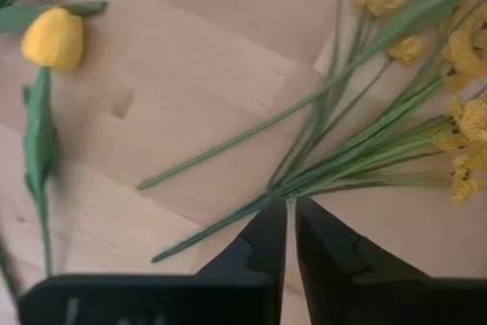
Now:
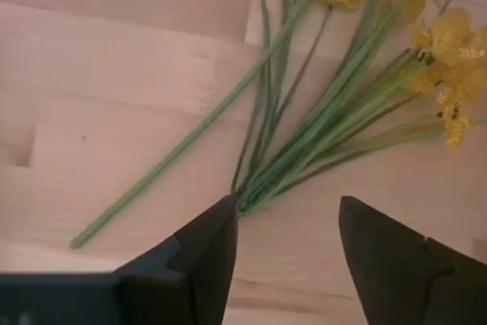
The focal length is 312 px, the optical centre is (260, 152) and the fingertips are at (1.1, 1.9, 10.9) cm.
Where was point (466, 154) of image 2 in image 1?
[468, 211]
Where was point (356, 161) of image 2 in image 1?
[374, 189]
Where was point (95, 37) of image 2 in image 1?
[196, 34]
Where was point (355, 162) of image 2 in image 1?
[373, 190]
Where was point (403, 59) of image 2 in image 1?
[436, 121]
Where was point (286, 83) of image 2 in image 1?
[337, 111]
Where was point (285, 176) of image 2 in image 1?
[314, 184]
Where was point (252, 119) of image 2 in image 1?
[301, 132]
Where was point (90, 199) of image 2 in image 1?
[160, 156]
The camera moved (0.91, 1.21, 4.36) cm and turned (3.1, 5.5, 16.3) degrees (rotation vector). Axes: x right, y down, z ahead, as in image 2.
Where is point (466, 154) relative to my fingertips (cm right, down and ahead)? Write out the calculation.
In image 1: (468, 211)
Lens distortion: small
Without the rotation = (468, 211) rotated by (-3.1, -5.5, -16.3) degrees = (439, 171)
Disparity in x = 439 − 466 = -27 px
Pixels from centre = 439 − 260 = 179 px
Depth = (focal length × move right − pixels from centre × move ahead) ÷ disparity = (312 × 0.91 − 179 × 4.36) ÷ (-27) = (283.92 − 780.44) ÷ (-27) = -496.52 ÷ (-27) = 18.4 cm
Right of the camera ≈ 12.3 cm
Down from the camera ≈ 0.1 cm
From the fingertips = (right, down, depth) − fingertips = (12.3, 0.1, 18.4) − (1.1, 1.9, 10.9) = (11.2, -1.8, 7.5) cm
Would the fingertips close on that exact spot? no
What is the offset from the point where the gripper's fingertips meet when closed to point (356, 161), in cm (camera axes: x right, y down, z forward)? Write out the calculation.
In image 1: (374, 189)
Lens distortion: small
Without the rotation = (374, 189) rotated by (-3.1, -5.5, -16.3) degrees = (350, 176)
Disparity in y = 176 − 161 = 15 px
Pixels from centre = 176 − 152 = 24 px
Depth = (focal length × move down − pixels from centre × move ahead) ÷ disparity = (312 × 1.21 − 24 × 4.36) ÷ 15 = (377.52 − 104.64) ÷ 15 = 272.88 ÷ 15 = 18.2 cm
Right of the camera = (x − centre x) × depth ÷ focal length = (356 − 260) × 18.2 ÷ 312 = 5.6 cm
Down from the camera = (y − centre y) × depth ÷ focal length = (161 − 152) × 18.2 ÷ 312 = 0.5 cm
From the fingertips = (right, down, depth) − fingertips = (5.6, 0.5, 18.2) − (1.1, 1.9, 10.9) = (4.5, -1.4, 7.3) cm
Would the fingertips close on that exact spot? no
